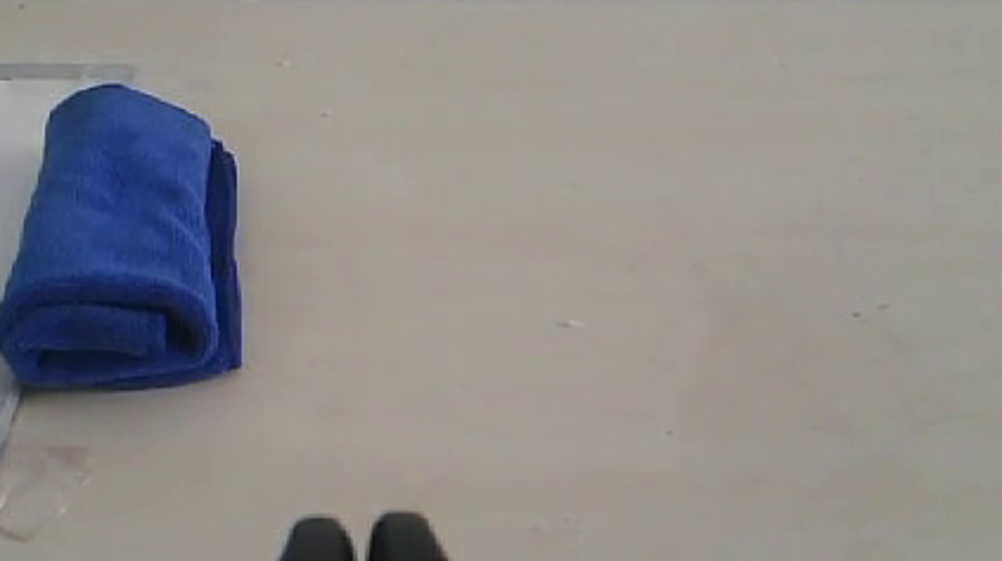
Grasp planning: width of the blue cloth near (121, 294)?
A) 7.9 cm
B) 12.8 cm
A) 7.9 cm

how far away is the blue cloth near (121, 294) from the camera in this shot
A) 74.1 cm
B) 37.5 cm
B) 37.5 cm

